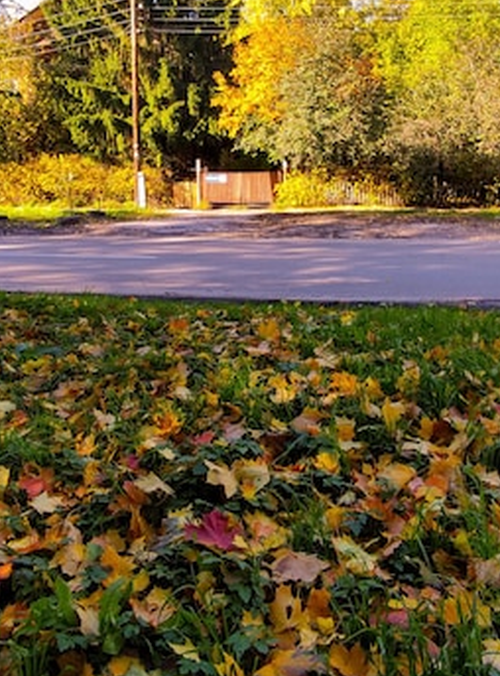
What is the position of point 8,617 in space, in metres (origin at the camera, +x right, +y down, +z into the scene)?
(-0.61, 0.71, 1.83)

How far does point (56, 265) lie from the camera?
10.5 metres

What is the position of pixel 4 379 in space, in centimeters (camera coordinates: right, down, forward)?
(-137, 23, 397)

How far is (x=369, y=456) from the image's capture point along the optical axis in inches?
114

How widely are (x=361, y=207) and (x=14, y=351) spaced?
747 inches

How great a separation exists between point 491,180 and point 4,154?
1879 centimetres

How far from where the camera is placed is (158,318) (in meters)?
5.49

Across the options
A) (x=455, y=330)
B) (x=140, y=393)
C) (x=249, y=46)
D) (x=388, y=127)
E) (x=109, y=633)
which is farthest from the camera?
(x=249, y=46)

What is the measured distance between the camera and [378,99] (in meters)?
22.6

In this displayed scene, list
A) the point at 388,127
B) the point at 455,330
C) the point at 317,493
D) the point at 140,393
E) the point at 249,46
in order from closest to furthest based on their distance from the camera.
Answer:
the point at 317,493 < the point at 140,393 < the point at 455,330 < the point at 388,127 < the point at 249,46

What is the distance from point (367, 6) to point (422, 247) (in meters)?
20.4

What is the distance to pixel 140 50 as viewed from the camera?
92.3 feet

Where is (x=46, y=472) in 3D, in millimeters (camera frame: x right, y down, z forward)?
(-758, 494, 2670)

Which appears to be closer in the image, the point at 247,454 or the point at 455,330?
the point at 247,454

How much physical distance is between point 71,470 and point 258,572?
3.25 ft

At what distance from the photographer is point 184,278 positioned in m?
9.04

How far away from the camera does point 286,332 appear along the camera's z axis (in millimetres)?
4940

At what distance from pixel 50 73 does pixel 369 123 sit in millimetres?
14013

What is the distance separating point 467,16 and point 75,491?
97.5 feet

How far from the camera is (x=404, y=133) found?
21.2 metres

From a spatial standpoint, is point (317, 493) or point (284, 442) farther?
point (284, 442)

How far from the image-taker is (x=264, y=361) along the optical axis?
4163 mm

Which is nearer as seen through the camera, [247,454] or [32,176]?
[247,454]
